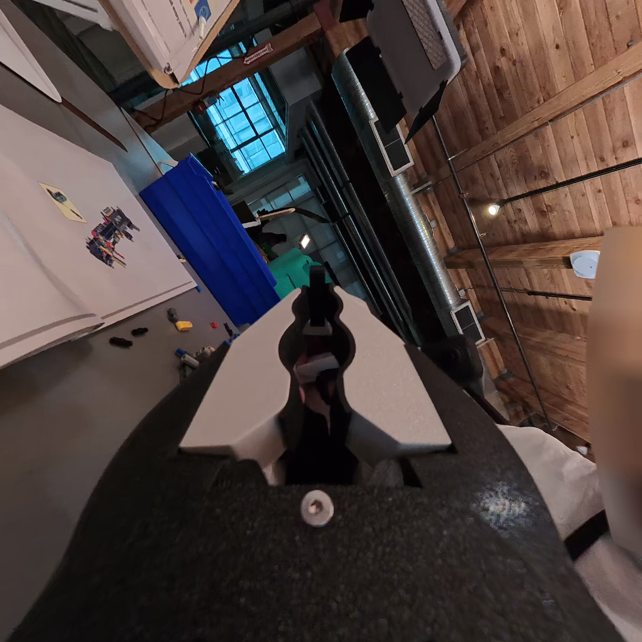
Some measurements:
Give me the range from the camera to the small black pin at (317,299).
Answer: Roughly 13.8 centimeters.
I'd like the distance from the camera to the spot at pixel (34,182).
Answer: Roughly 20.8 centimeters.
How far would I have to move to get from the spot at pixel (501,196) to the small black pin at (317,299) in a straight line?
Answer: Roughly 398.4 centimeters.
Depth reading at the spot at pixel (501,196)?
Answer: Roughly 317.6 centimeters.
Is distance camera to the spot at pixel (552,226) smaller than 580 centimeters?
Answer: Yes.
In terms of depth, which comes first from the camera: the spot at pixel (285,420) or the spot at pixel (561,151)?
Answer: The spot at pixel (285,420).
